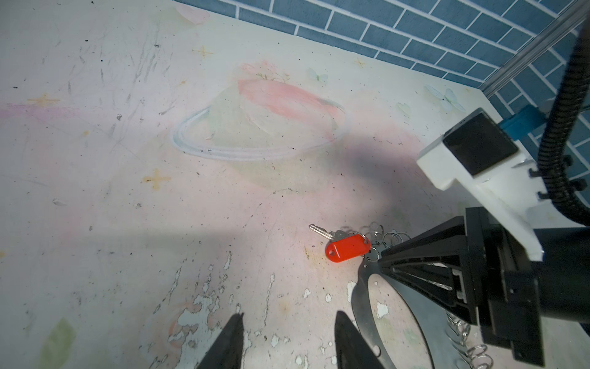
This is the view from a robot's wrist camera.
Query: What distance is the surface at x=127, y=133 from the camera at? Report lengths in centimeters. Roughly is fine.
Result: 21 cm
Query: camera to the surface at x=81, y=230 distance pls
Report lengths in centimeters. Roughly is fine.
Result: 17 cm
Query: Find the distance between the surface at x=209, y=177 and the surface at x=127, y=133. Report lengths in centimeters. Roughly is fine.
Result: 9 cm
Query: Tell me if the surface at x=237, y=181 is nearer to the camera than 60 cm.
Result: Yes
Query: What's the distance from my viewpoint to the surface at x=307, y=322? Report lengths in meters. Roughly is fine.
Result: 0.19 m
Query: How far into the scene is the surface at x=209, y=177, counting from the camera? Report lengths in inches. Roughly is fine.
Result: 9 in
